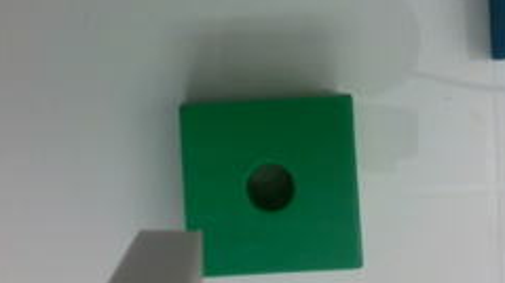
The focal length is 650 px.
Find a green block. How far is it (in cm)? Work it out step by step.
Position in the image: (271, 163)
Edges: (265, 99), (276, 270)
Apparent size = sqrt((276 - 265)^2 + (270 - 99)^2) = 171 px
True size: about 5.9 cm
Distance from the camera = focal length * true size / apparent size = 650 * 5.9 / 171 = 22.4 cm
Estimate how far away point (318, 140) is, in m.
0.221
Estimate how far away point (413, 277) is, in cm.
25.1
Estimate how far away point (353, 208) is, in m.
0.221
